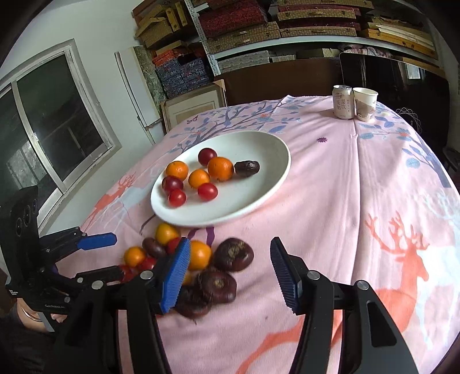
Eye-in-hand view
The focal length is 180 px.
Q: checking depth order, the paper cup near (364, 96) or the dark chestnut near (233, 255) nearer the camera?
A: dark chestnut
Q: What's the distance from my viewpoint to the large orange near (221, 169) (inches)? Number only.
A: 11.3
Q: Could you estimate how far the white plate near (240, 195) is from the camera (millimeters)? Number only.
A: 276
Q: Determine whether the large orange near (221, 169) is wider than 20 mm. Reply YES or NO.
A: YES
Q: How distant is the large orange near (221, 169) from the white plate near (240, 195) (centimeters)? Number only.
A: 5.3
